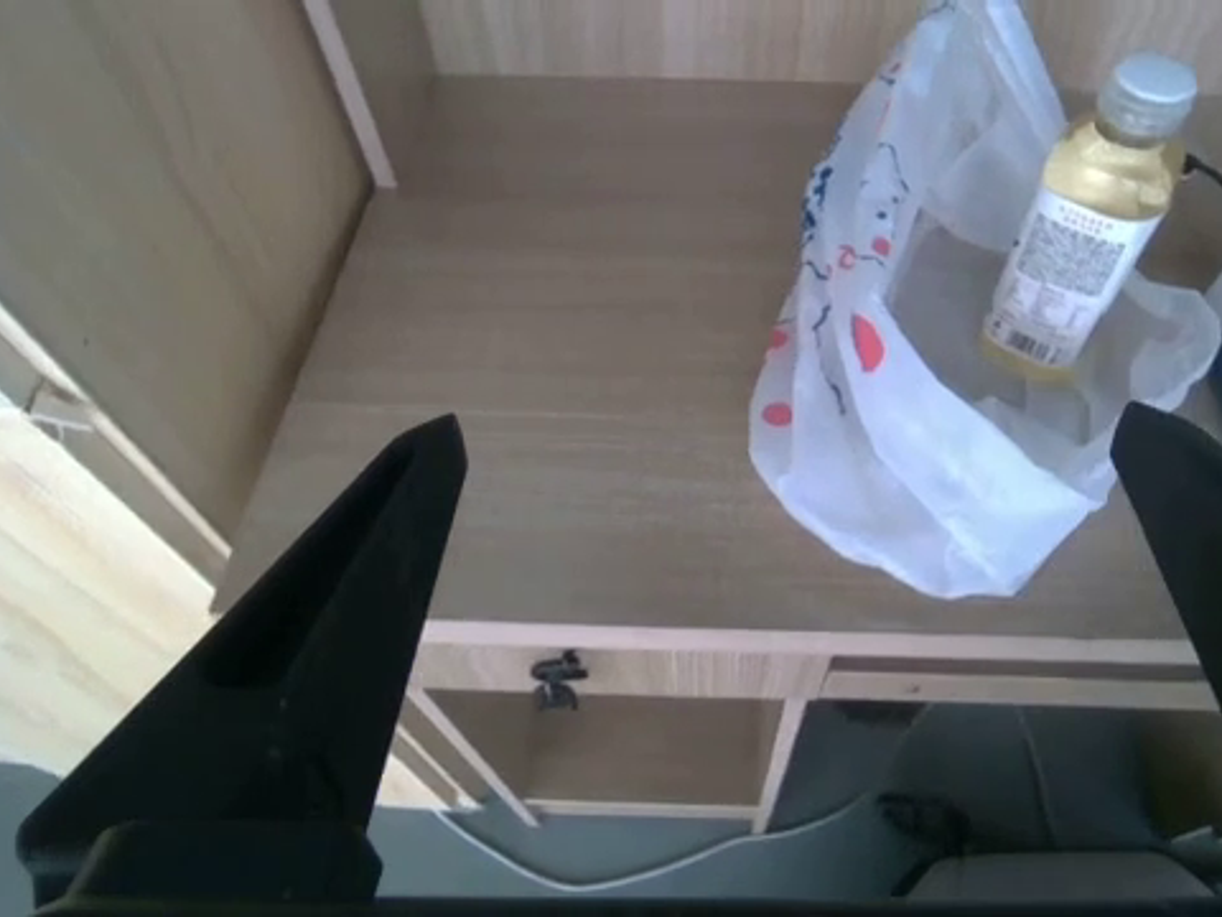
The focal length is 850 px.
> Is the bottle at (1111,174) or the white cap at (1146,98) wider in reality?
the bottle
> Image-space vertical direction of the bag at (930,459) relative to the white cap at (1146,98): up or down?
down
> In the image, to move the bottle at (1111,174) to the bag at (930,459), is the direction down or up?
down
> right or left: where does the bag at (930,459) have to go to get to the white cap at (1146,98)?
right
